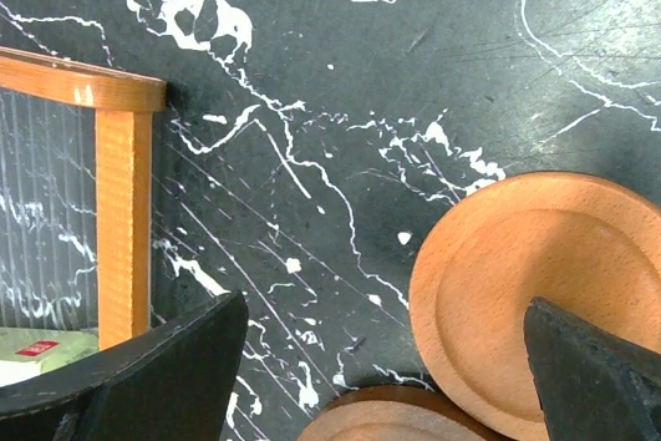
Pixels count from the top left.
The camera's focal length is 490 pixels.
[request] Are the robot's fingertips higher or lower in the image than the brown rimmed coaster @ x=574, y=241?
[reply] Lower
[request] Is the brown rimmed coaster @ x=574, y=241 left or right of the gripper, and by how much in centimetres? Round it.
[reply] 6cm to the right
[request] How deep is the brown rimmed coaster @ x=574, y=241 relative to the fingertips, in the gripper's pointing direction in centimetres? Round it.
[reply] Roughly 1cm
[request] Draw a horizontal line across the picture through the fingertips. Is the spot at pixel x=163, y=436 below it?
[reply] Yes
